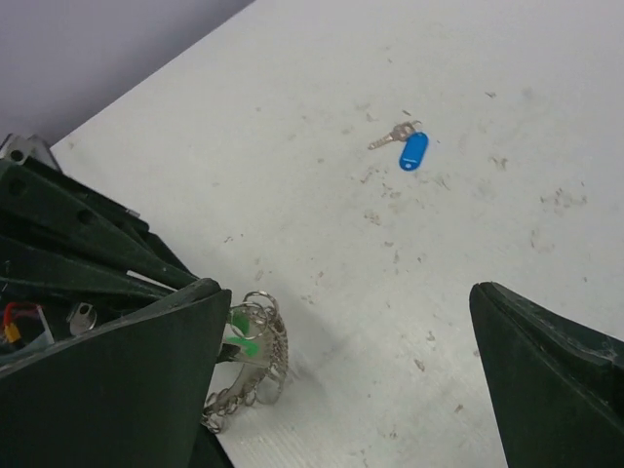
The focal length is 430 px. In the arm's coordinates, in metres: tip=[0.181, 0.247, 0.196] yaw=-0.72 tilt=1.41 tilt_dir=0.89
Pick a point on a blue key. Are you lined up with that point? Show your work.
Blue key: at (411, 156)
Going straight down, the gripper lands at: (419, 390)
Gap right in the picture ~ 0.011 m
Gap up in the picture ~ 0.228 m
Picture right, in the arm's axes = (cos(yaw), sin(yaw)) = (cos(-0.72), sin(-0.72)) = (0.752, -0.659)
Picture up, in the arm's axes = (-sin(yaw), cos(yaw)) = (0.659, 0.752)
Move = gap right * picture right + gap up * picture up = 0.011 * (0.752, -0.659) + 0.228 * (0.659, 0.752) = (0.159, 0.164) m
Goal = tip + move = (0.181, 0.247) + (0.159, 0.164) = (0.340, 0.411) m
Distance to move = sqrt(0.159**2 + 0.164**2) = 0.228 m
Lined up (within 0.02 m)? 0.228 >= 0.02, so no
